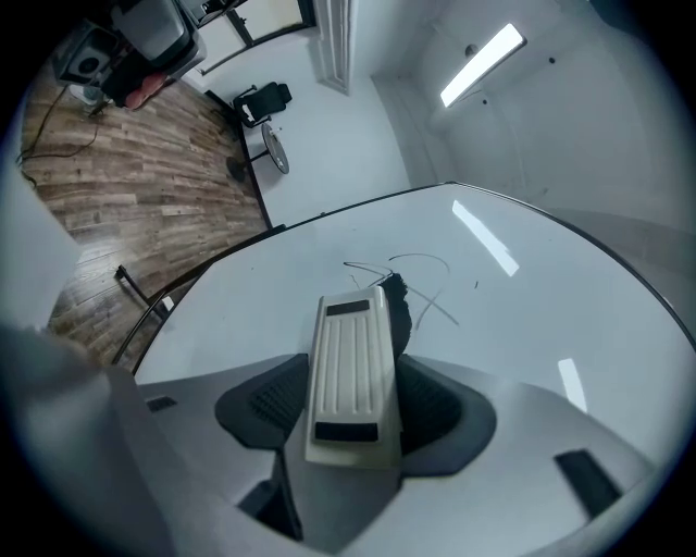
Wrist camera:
camera depth of the point at x=438, y=279 - 16.1 centimeters
camera depth of the point at x=367, y=178 - 232.3 centimeters
camera depth of the point at x=433, y=311 - 13.4 centimeters
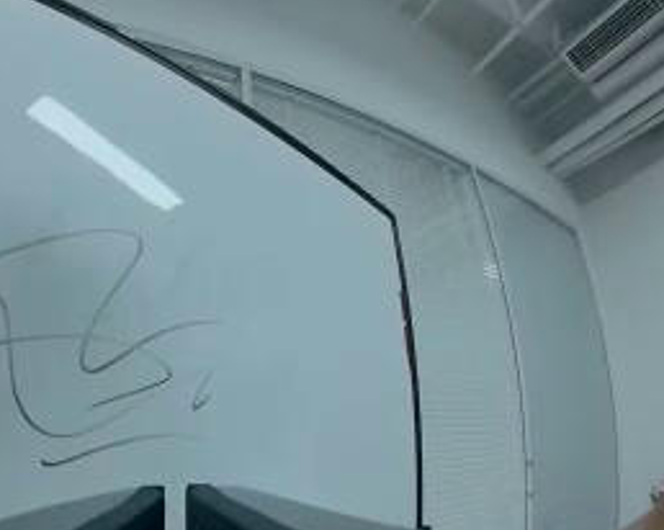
camera depth of the point at x=168, y=289 - 32.4 centimeters
camera depth of the point at x=253, y=196 - 47.0 centimeters
camera depth of the point at x=467, y=37 - 242.4 centimeters
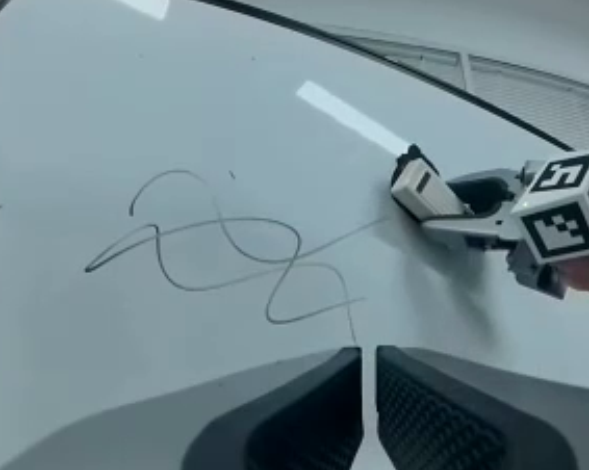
camera depth of the point at x=107, y=38 - 33.3 centimeters
camera depth of the point at x=155, y=36 - 34.9 centimeters
camera depth of the point at x=558, y=231 - 19.6 centimeters
